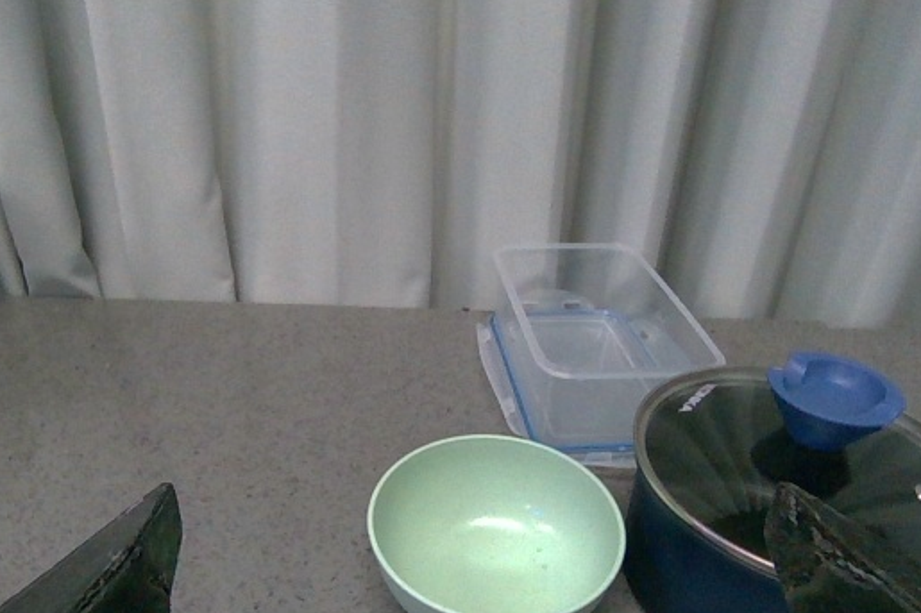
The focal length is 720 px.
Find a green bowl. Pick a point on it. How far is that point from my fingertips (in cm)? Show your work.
Where the fingertips would meet: pixel (456, 500), depth ≈ 10.0 cm
Green bowl: pixel (496, 537), depth ≈ 44.0 cm
Forward = object depth - fingertip depth = 44.0 - 10.0 = 34.0 cm
Right of the fingertips ≈ 5.1 cm
Down from the fingertips ≈ 9.9 cm
Distance = √(forward² + right² + down²) = √(34.0² + 5.1² + 9.9²) = 35.8 cm
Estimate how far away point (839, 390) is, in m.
0.36
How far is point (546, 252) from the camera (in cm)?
65.5
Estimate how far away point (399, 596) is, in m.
0.36
